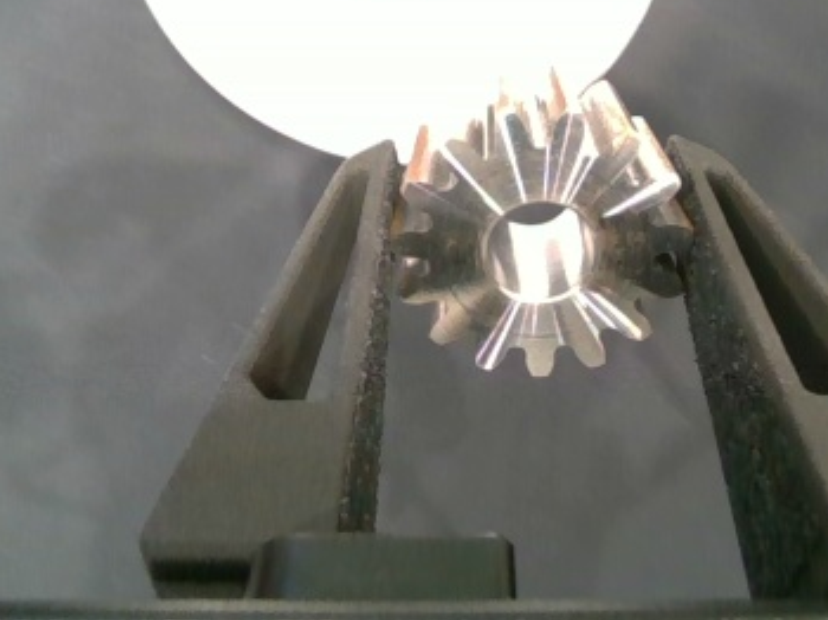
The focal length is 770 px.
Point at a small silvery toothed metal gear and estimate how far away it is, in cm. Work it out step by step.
Pixel: (545, 233)
Opposite edges: (404, 299), (671, 166)
Size in the image = sqrt((671 - 404)^2 + (299 - 166)^2) = 298 px
Real size: about 4.5 cm
Distance from the camera = focal length * real size / size in the image = 770 * 4.5 / 298 = 11.6 cm
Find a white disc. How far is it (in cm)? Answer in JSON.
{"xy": [344, 65], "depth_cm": 20.9}
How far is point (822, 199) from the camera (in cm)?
22.2
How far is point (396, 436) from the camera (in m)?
0.250
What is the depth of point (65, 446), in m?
0.258
